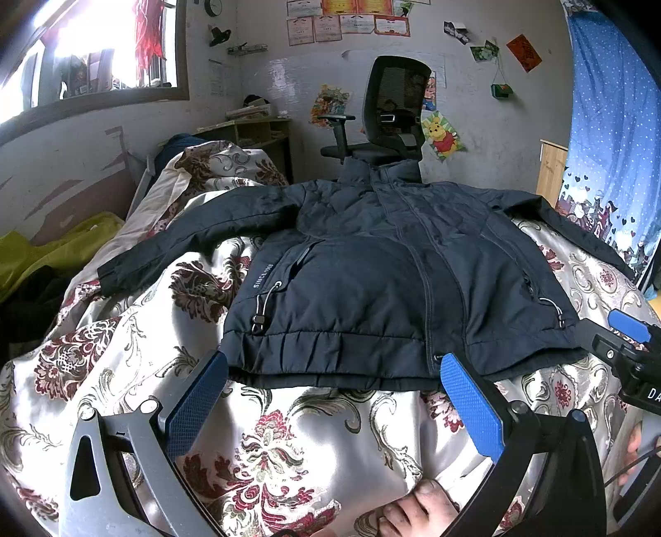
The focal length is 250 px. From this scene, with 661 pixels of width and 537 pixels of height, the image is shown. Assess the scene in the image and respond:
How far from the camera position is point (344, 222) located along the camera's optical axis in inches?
20.57

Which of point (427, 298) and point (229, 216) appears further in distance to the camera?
point (229, 216)

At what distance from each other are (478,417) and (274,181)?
0.826 meters

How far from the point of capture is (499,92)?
131.8cm

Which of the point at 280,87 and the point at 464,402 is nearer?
the point at 464,402

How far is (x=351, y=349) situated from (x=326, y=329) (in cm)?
2.9

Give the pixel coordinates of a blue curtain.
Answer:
[611,123]

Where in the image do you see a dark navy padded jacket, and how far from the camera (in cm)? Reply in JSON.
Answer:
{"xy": [372, 281], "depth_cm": 25.9}

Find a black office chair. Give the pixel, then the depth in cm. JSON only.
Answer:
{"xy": [388, 120], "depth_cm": 100.4}

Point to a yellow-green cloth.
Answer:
(49, 252)

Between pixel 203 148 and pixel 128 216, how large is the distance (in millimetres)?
353

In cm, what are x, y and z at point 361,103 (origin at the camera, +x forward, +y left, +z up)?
(162.3, -22.9, 135.5)

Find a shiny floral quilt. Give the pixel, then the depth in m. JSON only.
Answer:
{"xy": [288, 445], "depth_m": 0.164}

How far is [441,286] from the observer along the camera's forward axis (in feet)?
0.912

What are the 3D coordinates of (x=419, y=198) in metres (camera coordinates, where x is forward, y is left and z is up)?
(0.553, -0.208, 0.188)

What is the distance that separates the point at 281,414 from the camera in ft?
0.606

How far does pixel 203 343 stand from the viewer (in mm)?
247

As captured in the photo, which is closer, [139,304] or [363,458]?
[363,458]

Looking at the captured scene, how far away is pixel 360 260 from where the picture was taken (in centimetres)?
28.4

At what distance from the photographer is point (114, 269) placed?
35.4 centimetres

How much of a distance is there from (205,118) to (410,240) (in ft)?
4.827

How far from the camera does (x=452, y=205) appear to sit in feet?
1.696
